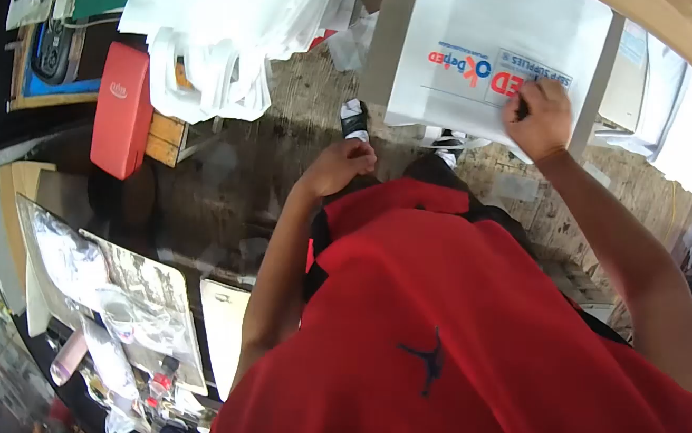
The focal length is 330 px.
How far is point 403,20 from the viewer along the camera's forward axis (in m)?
0.375

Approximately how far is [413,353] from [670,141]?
3.006 ft

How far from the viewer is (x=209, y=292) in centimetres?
72.1

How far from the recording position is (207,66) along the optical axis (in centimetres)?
42.4

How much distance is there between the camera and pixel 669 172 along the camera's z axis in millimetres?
522

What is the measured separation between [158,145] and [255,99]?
2.061ft

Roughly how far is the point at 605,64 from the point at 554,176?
8.42 inches

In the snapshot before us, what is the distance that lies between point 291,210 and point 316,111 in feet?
3.051

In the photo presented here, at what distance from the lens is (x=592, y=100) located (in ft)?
1.233

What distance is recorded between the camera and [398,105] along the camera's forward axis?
0.436 metres

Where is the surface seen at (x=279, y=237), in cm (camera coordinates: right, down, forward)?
(-9.3, 2.9, 44.6)

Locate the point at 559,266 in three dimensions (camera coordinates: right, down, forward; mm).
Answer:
(1091, 283, 1417)

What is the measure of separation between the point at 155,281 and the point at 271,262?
1.630 feet

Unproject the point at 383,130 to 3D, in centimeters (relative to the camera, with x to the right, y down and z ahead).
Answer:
(15.0, -35.1, 130.0)

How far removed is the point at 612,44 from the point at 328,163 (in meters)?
0.483

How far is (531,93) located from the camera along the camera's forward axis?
35.7 centimetres

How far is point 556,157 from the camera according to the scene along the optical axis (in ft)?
1.193

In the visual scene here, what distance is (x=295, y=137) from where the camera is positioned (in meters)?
1.327
